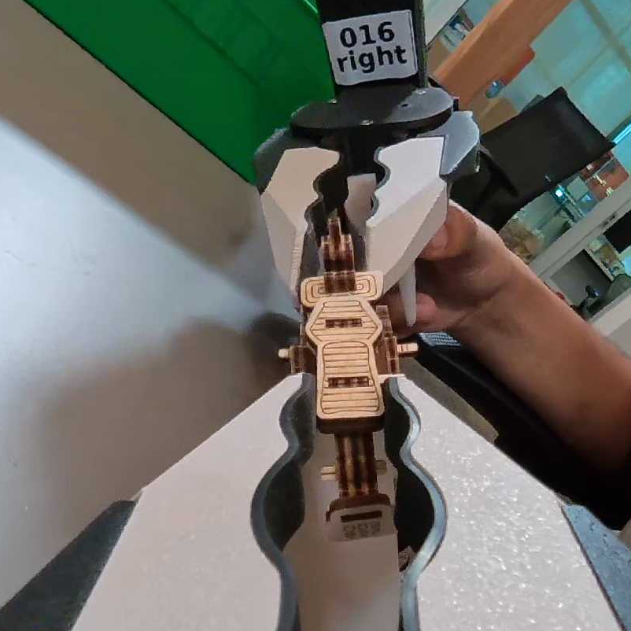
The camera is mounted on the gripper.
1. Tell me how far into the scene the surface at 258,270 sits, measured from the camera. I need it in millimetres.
357 millimetres
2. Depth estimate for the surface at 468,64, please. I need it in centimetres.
269 centimetres
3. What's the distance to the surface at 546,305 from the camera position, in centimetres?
37 centimetres
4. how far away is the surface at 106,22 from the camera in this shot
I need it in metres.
0.39 metres
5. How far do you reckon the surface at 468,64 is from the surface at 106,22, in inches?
100 inches
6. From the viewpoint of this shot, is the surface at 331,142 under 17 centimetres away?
no
